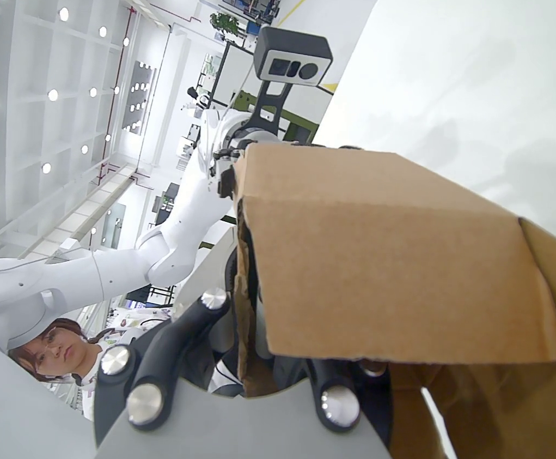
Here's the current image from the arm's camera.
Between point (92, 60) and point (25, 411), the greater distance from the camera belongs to point (92, 60).
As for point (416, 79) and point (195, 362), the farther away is point (416, 79).
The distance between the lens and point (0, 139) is three hundred thirty-two centimetres.
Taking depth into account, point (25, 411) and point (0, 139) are five hundred twenty-three centimetres apart.
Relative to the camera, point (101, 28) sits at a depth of four hundred fifty-five centimetres.
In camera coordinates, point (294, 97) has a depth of one hundred fifty-three centimetres.
